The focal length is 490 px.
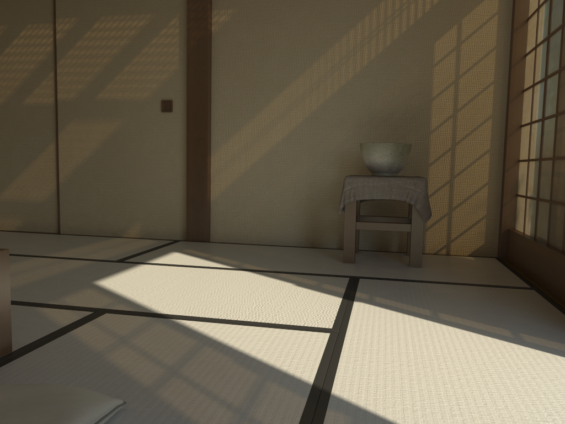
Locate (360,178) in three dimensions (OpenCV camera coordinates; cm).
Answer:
(51, -22, 324)

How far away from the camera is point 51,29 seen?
439 centimetres

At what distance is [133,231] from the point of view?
4355mm

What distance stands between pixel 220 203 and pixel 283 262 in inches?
42.9

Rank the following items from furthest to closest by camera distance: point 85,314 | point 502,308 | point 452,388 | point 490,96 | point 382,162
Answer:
point 490,96
point 382,162
point 502,308
point 85,314
point 452,388

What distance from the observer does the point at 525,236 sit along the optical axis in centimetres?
323

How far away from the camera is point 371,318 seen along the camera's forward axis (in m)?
2.10

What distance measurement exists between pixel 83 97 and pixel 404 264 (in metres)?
3.11

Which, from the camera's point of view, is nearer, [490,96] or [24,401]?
[24,401]

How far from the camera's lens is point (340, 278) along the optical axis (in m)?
2.85

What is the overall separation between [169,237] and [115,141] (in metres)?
0.98

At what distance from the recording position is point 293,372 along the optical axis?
1.53 meters

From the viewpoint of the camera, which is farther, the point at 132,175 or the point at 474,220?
the point at 132,175

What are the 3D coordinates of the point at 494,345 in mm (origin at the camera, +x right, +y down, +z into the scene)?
(779, 492, 1798)

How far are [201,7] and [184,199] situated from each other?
1.58 metres

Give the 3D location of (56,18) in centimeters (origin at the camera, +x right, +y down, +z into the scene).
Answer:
(-201, -171, 434)

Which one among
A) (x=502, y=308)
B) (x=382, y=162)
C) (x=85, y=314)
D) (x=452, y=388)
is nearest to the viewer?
(x=452, y=388)

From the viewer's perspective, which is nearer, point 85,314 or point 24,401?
point 24,401

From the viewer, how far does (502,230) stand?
364 cm

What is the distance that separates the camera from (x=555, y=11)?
2.91 m

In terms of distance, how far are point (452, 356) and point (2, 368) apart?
1463mm

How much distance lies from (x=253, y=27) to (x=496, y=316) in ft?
9.57

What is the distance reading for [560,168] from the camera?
271 centimetres
